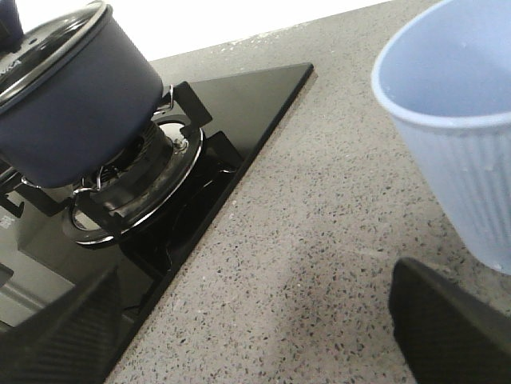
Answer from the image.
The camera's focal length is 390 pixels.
**Question:** Am I closer to the metal-rimmed lid at pixel (41, 48) or to the pot at pixel (81, 91)?
**Answer:** the pot

